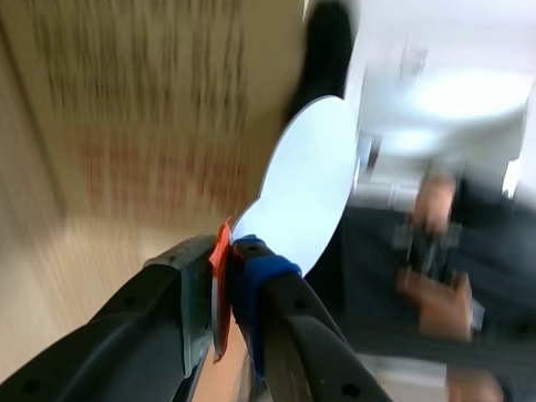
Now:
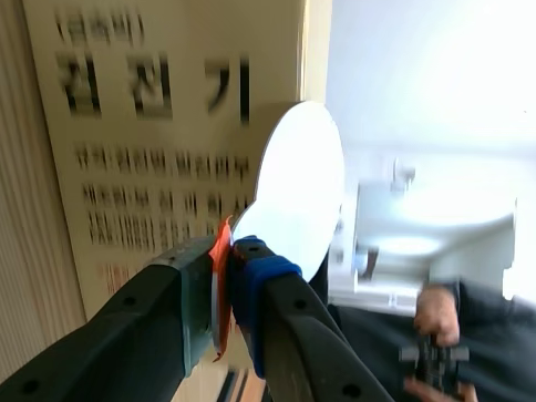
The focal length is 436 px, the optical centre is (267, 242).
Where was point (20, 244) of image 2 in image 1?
out of view
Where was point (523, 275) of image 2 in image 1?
[527, 170]
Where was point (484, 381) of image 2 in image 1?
[477, 270]
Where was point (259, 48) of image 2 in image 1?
out of view
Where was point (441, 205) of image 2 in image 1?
[451, 94]
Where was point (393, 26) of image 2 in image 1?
out of view
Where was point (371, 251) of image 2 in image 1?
[374, 143]
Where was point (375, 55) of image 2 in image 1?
out of view
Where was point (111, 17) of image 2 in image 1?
out of view
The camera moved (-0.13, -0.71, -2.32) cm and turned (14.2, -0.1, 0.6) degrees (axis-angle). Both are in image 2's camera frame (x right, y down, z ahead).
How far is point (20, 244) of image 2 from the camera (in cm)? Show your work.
In image 1: out of view, so can't triangulate
Depth ≈ 16.6 cm
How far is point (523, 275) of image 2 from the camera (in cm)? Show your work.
In image 1: (527, 170)
Lens distortion: small
With the camera's turn undone = (527, 170) rotated by (-14.2, 0.1, -0.6) degrees = (525, 276)
Shift in x = 525 − 523 = 2 px, too small to triangulate
Depth ≈ 262.7 cm
